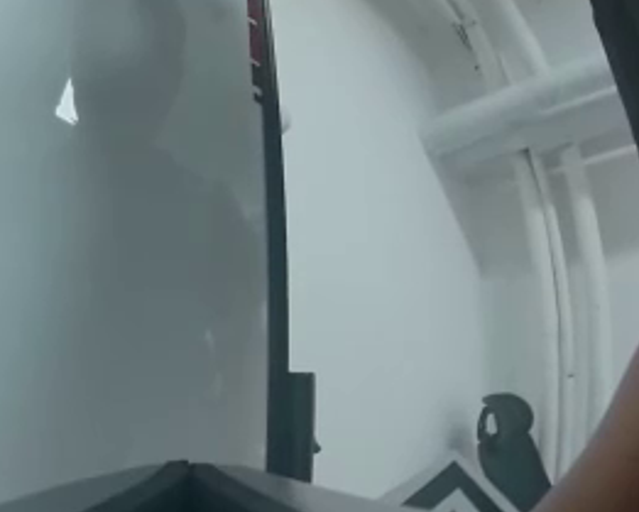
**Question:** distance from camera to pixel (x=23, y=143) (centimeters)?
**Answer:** 16.0 cm.

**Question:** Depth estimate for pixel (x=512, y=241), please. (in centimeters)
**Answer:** 191.5 cm.

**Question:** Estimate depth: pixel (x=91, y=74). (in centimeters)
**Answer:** 20.2 cm.

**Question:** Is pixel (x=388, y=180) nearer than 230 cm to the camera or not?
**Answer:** Yes.

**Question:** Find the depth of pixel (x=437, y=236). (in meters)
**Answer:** 1.538 m.

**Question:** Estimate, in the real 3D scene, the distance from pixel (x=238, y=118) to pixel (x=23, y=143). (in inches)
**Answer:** 7.0 in.

